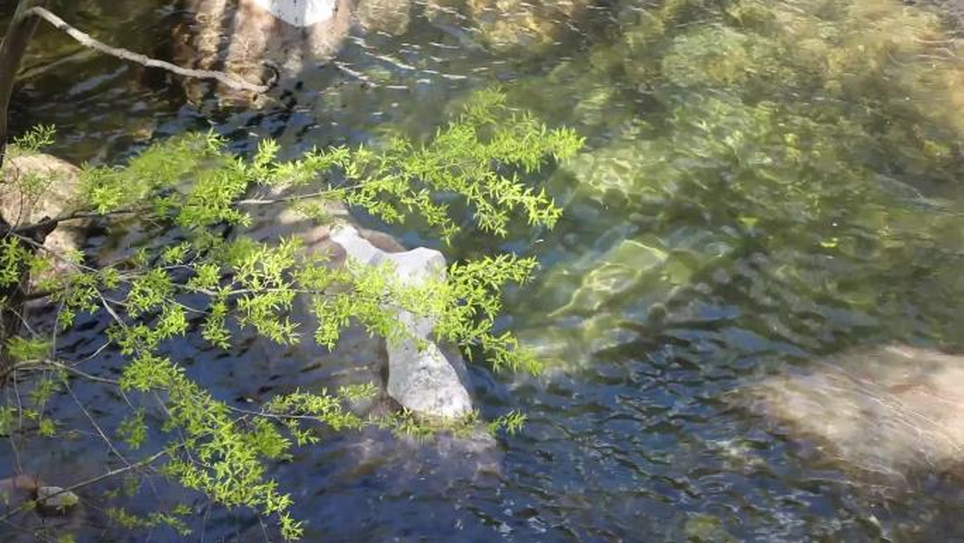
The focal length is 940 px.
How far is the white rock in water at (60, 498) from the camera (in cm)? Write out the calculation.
Endpoints: (36, 493), (79, 501)
Physical size ≈ 26.1 cm
Size in pixels = √((79 - 36)² + (501 - 493)²) = 44 px
Distance from the camera = focal length · physical size / size in pixels = 940 · 26.1 / 44 = 557.6 cm
